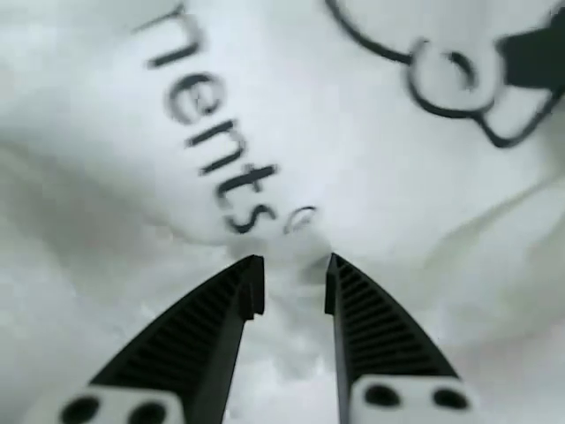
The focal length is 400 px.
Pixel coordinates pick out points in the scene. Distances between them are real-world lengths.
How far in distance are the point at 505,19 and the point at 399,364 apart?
0.095 metres

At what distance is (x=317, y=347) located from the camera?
6.59 inches

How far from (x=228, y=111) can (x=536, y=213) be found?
110 millimetres

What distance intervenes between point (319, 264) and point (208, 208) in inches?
1.78

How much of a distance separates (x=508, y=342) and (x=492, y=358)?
1.1 centimetres

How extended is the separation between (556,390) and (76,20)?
24.2cm

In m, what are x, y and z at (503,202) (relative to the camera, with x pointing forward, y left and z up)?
(0.136, -0.075, 0.003)

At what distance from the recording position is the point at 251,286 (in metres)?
0.121

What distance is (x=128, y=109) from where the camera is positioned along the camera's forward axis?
0.377 feet

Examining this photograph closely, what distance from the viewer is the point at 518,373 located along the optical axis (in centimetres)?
18.0

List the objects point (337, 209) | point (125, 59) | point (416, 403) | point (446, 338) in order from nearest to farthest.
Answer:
1. point (416, 403)
2. point (125, 59)
3. point (337, 209)
4. point (446, 338)

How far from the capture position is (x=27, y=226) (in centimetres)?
13.2

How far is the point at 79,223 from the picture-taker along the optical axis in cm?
13.3

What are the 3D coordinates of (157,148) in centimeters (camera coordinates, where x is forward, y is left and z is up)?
(12.1, 3.8, 1.9)

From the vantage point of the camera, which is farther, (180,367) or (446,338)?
(446,338)

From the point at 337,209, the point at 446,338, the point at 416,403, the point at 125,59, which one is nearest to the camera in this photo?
the point at 416,403

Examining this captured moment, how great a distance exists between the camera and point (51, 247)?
0.449 ft

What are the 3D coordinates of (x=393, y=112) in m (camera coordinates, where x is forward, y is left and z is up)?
(0.120, -0.033, 0.030)

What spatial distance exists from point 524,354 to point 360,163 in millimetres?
122

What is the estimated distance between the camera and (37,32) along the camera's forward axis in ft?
0.340

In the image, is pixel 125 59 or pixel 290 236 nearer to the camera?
pixel 125 59

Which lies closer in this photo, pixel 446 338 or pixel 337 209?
pixel 337 209

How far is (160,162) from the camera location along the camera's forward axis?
12.3 cm
